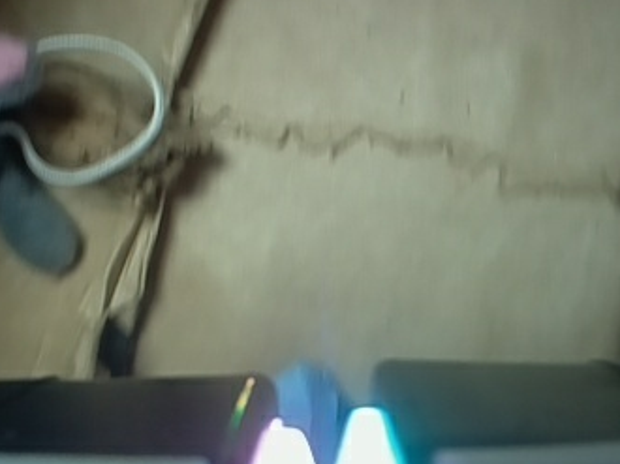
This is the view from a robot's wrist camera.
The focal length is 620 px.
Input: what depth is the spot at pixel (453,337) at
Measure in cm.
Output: Approximately 13.6 centimeters.
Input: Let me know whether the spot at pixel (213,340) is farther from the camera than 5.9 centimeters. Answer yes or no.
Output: Yes
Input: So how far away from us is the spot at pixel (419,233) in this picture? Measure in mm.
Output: Depth: 137 millimeters.
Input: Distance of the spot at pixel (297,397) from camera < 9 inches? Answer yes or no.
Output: Yes
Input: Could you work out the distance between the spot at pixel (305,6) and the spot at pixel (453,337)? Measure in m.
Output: approx 0.082 meters
